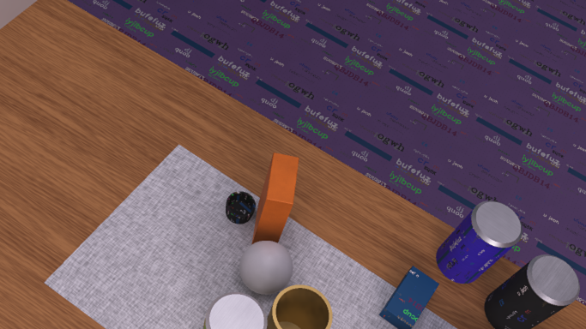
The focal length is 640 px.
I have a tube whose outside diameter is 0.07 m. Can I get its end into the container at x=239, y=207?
No
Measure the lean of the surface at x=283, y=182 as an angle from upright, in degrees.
90
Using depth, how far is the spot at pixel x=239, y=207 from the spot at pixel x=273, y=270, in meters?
0.14
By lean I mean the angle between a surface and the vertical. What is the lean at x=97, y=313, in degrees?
90
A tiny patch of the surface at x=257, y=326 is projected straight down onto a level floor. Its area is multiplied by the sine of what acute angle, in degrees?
89
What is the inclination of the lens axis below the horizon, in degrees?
55
